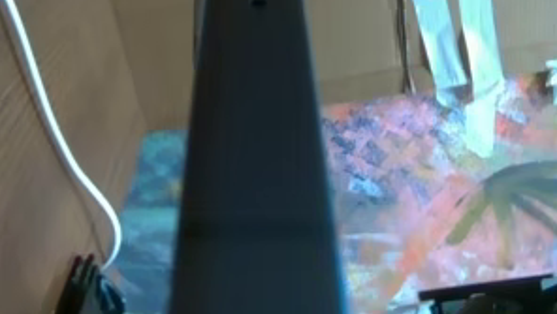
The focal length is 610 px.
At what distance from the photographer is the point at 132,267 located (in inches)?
46.32

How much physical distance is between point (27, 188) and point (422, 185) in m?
0.751

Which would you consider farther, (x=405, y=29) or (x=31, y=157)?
(x=405, y=29)

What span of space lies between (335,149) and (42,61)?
57.4 cm

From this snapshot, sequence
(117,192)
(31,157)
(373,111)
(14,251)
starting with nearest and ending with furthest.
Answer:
(14,251), (31,157), (117,192), (373,111)

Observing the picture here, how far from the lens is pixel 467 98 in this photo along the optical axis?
1.033 m

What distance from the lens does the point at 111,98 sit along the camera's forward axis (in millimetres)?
854

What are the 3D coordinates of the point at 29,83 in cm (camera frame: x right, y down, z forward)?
(-24.4, -7.2, 58.3)

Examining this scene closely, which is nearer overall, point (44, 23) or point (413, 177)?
point (44, 23)

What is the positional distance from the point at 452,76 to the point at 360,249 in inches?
15.00

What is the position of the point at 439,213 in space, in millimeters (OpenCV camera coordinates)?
(297, 102, 1158)

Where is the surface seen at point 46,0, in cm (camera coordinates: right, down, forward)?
(-25.8, -17.3, 65.6)

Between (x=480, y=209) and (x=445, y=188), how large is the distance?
0.087 metres

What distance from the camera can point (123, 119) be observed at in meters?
0.891

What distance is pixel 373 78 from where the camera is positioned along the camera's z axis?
1.002 meters

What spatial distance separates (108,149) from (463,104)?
592 mm

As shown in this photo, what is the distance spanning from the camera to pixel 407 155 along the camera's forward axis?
42.80 inches

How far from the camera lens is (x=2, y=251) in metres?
0.496

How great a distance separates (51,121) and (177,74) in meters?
0.390

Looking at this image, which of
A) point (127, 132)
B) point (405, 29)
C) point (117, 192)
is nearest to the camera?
point (117, 192)

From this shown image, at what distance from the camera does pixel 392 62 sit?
3.245 feet

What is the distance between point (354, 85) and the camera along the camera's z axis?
39.63 inches

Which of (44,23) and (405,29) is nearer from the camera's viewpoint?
(44,23)
